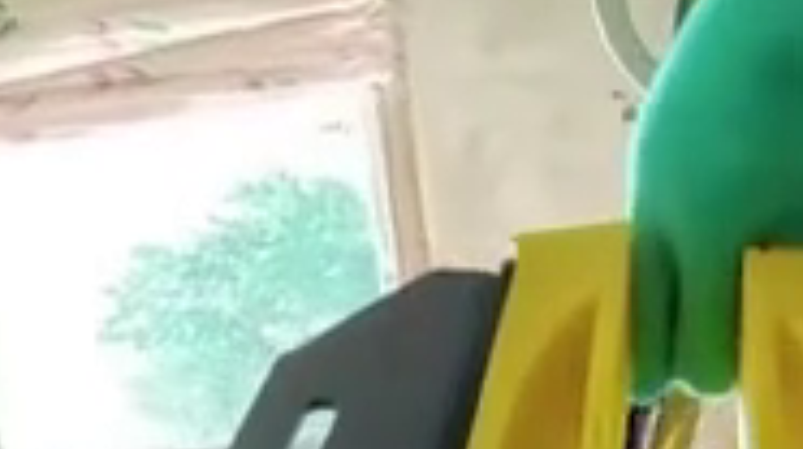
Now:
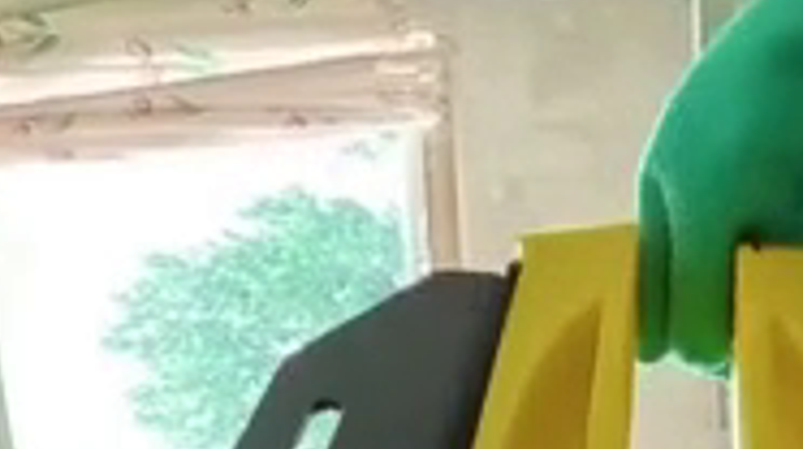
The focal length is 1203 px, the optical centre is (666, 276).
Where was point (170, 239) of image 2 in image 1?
[157, 231]
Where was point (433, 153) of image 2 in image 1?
[391, 109]
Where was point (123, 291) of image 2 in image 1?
[113, 284]
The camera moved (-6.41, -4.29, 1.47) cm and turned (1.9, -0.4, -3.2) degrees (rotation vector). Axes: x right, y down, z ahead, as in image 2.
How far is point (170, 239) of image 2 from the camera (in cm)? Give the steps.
In image 1: (157, 231)
Lens distortion: too large to triangulate
Depth by eye ≈ 296.9 cm
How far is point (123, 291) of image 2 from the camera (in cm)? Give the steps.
In image 1: (113, 284)
Lens distortion: too large to triangulate
Depth by eye ≈ 301.2 cm
